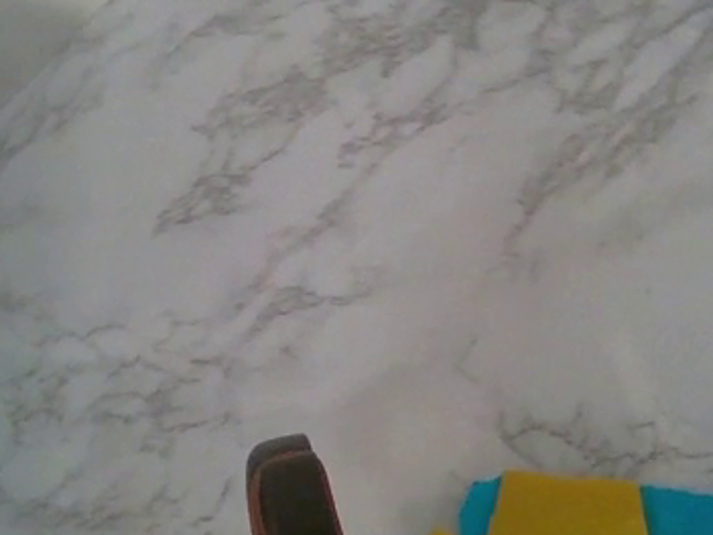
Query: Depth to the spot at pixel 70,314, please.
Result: 43.1 cm
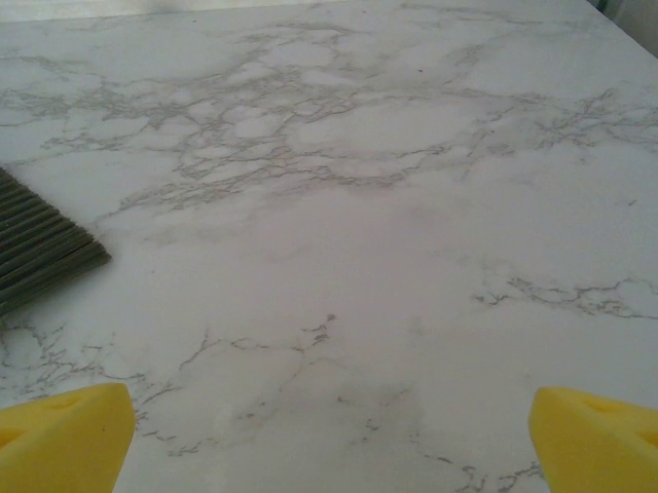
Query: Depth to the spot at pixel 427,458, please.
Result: 14.0 cm
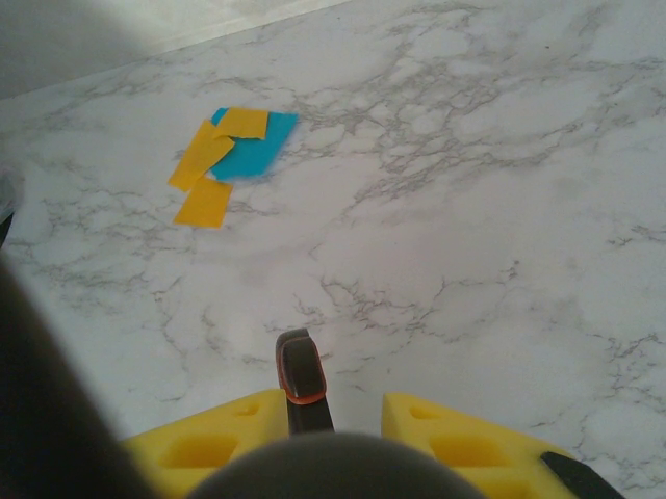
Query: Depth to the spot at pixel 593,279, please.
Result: 28.0 cm
